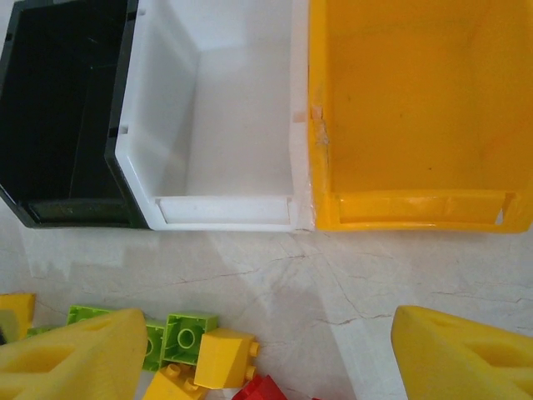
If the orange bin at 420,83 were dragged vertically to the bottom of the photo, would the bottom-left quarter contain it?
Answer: no
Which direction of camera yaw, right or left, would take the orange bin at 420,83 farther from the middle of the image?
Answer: left
